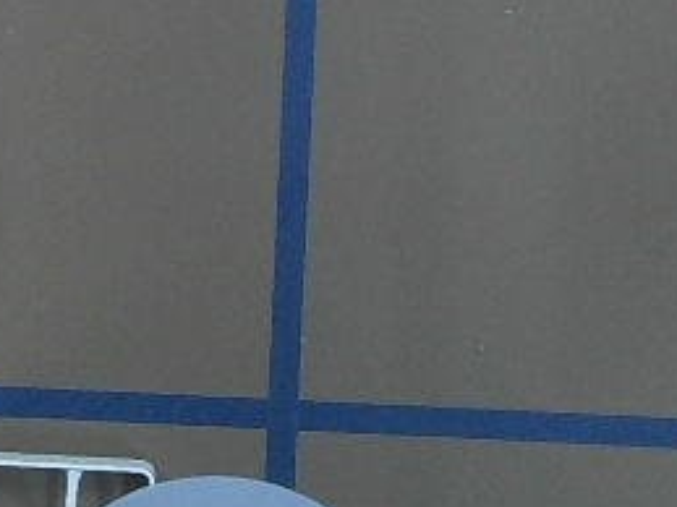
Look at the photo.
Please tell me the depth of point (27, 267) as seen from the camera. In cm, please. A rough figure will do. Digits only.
39
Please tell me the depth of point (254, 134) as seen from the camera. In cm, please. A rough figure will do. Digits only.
40
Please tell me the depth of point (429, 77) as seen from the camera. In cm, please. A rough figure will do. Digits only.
40
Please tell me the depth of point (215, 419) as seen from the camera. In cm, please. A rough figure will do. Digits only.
40
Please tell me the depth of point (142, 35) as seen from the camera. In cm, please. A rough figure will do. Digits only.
39
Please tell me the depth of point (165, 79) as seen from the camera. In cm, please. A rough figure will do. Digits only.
39
